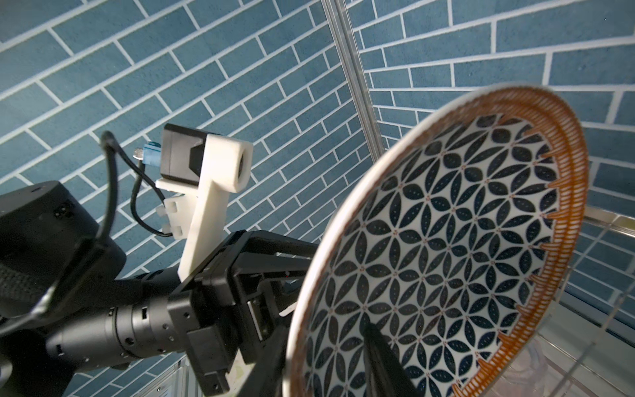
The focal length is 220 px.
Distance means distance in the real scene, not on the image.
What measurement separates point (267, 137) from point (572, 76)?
0.494 m

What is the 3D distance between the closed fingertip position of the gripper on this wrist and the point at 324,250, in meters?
0.043

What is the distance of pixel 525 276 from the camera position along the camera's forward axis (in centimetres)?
16.8

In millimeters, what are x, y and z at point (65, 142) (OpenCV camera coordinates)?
(-437, -105, 380)

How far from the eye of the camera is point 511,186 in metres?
0.139

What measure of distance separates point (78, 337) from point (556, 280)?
320 millimetres

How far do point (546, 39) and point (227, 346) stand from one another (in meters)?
0.416

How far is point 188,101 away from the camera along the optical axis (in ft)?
1.428

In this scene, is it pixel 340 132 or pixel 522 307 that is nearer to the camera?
pixel 522 307

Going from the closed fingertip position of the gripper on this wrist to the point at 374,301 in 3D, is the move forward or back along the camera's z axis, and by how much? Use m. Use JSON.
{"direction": "forward", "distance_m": 0.038}

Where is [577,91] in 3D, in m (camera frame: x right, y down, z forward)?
(0.289, -0.125, 0.255)

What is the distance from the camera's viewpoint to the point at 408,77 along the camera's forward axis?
440mm

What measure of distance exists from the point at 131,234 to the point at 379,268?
1.842ft

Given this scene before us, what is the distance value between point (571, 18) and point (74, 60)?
0.655 meters

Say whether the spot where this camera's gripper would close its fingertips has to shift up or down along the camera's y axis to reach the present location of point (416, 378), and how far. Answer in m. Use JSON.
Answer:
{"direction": "down", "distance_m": 0.067}

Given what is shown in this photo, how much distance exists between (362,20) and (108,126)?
517 millimetres

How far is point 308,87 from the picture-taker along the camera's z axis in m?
0.528

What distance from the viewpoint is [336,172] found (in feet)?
2.137

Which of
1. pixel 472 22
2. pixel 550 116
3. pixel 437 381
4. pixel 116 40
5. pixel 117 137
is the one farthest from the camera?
pixel 117 137

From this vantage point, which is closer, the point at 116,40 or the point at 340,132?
the point at 116,40

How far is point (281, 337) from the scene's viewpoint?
3.31 inches

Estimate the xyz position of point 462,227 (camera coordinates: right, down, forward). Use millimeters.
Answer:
(92, 12, 147)

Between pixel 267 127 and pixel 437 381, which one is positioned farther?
pixel 267 127

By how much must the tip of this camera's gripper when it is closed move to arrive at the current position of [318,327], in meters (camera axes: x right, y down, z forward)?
(-0.001, 0.004, 0.015)

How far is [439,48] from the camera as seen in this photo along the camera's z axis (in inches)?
14.10

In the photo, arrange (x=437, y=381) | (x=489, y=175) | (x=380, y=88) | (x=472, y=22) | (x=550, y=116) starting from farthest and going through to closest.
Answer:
1. (x=380, y=88)
2. (x=472, y=22)
3. (x=437, y=381)
4. (x=489, y=175)
5. (x=550, y=116)

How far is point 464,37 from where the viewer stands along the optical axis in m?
0.320
